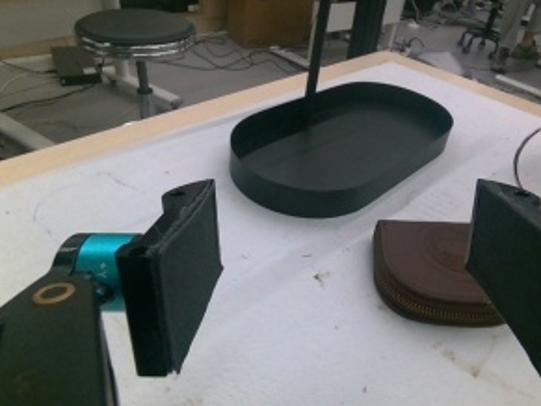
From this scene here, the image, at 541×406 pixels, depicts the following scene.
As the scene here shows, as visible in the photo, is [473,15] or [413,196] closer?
[413,196]

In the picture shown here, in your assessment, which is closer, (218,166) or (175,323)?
(175,323)

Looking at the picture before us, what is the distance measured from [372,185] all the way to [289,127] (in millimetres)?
150

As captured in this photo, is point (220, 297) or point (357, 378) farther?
point (220, 297)

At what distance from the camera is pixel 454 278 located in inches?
10.31

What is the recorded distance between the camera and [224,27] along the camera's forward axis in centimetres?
275.4

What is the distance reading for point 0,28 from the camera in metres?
1.530

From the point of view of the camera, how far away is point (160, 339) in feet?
0.264

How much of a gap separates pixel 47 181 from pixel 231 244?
17.8cm

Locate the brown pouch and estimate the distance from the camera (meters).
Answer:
[430, 267], 0.270 meters

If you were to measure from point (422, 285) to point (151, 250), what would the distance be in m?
0.221

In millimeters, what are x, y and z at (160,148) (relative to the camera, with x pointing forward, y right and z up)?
(424, -111, 56)

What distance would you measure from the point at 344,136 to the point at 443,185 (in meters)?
0.126

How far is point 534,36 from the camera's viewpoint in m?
2.889

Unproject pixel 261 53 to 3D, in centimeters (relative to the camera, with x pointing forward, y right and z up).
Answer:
(257.2, -5.3, 94.8)

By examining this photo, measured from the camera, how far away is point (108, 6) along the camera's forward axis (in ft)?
5.741

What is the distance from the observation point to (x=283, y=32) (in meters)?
2.642

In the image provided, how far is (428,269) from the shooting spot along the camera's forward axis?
26.9 cm
